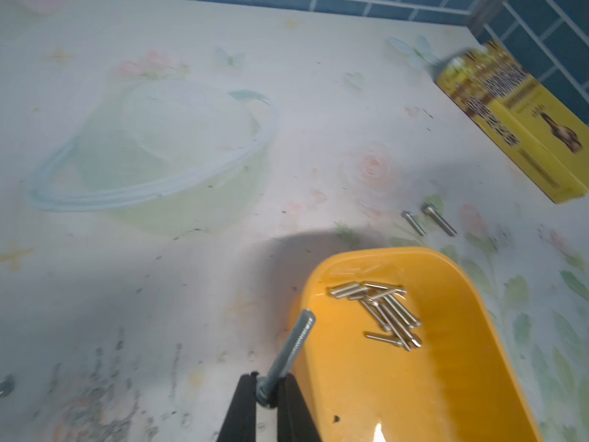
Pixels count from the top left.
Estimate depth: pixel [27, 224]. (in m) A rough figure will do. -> 0.18 meters
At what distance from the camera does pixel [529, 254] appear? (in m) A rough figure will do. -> 0.38 meters
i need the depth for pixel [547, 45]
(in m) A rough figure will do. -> 0.57 meters
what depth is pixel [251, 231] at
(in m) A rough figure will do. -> 0.25 meters
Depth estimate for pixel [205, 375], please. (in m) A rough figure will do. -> 0.18 meters
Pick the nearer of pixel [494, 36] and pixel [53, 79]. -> pixel [53, 79]
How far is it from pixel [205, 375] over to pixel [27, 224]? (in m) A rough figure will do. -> 0.19 meters
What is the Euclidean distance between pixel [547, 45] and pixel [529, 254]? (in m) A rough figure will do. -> 0.45 meters
